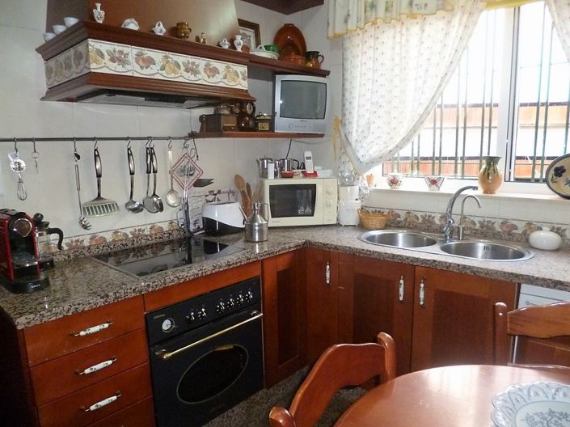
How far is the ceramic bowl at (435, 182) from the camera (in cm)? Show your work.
Edges: (424, 179), (444, 179)
Real size ≈ 12.3 cm
Size in pixels = 444 - 424 = 20 px
Focal length ≈ 390 px
Depth = focal length * real size / size in pixels = 390 * 12.3 / 20 = 239.8 cm
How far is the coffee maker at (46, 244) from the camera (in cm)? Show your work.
Edges: (39, 213), (47, 269)
Real size ≈ 25.1 cm
Size in pixels = sqrt((47 - 39)^2 + (269 - 213)^2) = 57 px
Depth = focal length * real size / size in pixels = 390 * 25.1 / 57 = 171.7 cm
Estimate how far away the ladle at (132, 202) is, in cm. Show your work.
Edges: (127, 143), (140, 211)
Real size ≈ 34.9 cm
Size in pixels = sqrt((140 - 127)^2 + (211 - 143)^2) = 69 px
Depth = focal length * real size / size in pixels = 390 * 34.9 / 69 = 197.3 cm
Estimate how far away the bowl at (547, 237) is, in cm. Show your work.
Edges: (528, 239), (562, 239)
Real size ≈ 15.9 cm
Size in pixels = 562 - 528 = 34 px
Depth = focal length * real size / size in pixels = 390 * 15.9 / 34 = 182.4 cm
